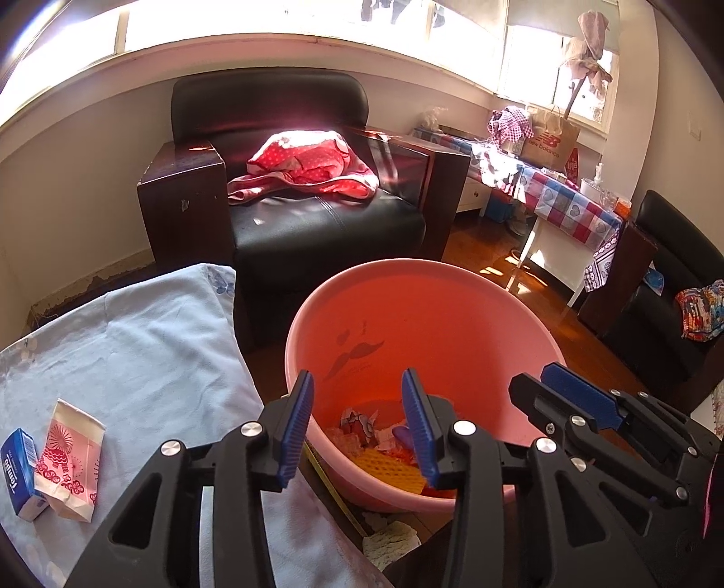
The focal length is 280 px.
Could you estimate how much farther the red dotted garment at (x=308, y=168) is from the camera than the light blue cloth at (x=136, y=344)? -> About 58.2 centimetres
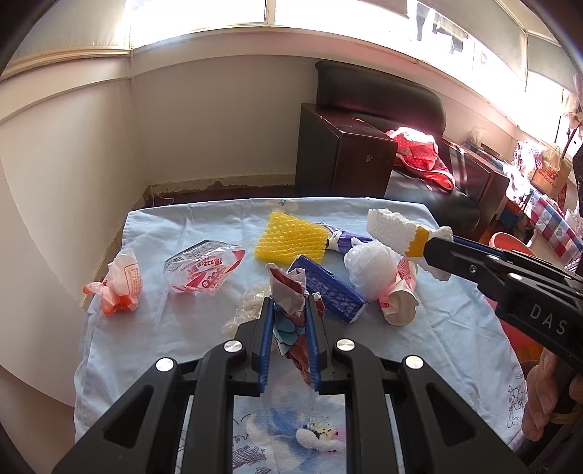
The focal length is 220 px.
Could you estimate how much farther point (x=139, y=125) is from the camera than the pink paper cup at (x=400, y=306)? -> About 72.5 centimetres
